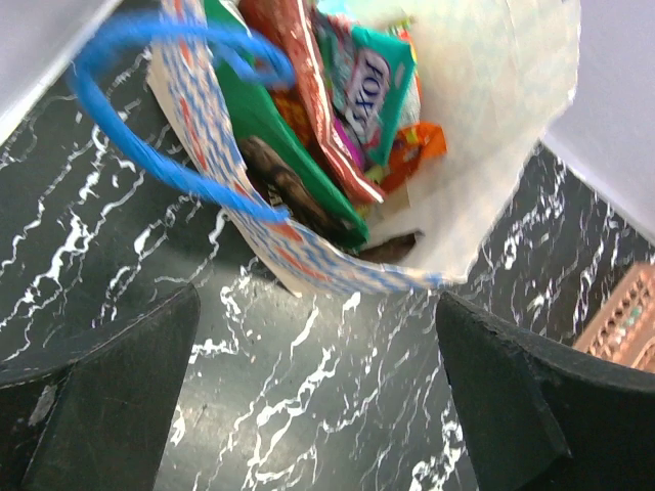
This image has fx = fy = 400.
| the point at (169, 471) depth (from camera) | 396 millimetres |
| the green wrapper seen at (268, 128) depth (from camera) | 276 millimetres |
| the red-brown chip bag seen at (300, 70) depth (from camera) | 253 millimetres |
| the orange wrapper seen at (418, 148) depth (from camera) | 389 millimetres |
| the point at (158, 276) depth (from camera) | 404 millimetres |
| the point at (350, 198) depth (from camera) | 275 millimetres |
